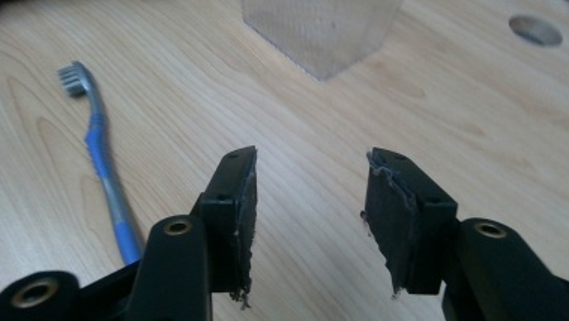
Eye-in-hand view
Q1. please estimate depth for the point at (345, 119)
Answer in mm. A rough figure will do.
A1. 233

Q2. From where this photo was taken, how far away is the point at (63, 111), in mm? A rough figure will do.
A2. 215

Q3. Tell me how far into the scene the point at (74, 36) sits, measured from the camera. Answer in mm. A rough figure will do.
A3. 256

